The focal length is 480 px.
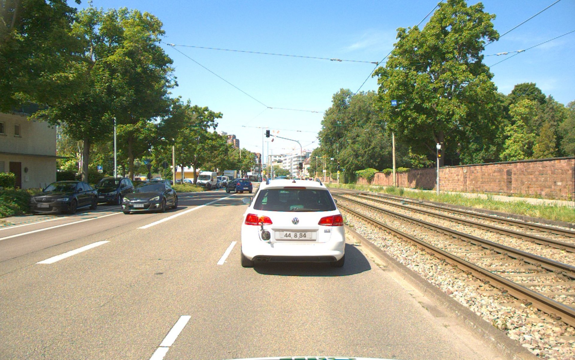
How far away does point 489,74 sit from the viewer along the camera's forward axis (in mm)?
43678

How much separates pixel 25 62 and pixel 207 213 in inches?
416

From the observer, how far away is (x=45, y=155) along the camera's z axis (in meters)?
39.9

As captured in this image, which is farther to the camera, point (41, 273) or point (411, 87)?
point (411, 87)

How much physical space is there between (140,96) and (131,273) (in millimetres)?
29239

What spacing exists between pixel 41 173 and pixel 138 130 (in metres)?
8.41

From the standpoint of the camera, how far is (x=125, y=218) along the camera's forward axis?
18.2 meters

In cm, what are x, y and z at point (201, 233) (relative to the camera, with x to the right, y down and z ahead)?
(-240, 143, 1279)

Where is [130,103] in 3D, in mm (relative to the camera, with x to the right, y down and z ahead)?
(-11500, -4960, 34413)

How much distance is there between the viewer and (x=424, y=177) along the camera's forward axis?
48799 mm

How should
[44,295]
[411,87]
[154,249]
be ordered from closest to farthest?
[44,295], [154,249], [411,87]

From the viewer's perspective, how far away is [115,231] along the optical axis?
13.3 m

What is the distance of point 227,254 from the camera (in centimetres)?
940

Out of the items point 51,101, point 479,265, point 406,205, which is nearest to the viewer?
point 479,265

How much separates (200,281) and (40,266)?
2.99 meters

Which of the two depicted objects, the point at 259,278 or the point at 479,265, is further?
the point at 479,265

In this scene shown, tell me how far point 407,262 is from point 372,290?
197 centimetres

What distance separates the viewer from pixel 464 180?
38177mm

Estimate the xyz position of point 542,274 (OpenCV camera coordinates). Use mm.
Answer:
(4052, 1502, 7816)

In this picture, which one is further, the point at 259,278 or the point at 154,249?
the point at 154,249

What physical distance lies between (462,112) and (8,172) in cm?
3485

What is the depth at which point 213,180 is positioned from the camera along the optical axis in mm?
70083

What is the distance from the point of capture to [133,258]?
8.92 meters
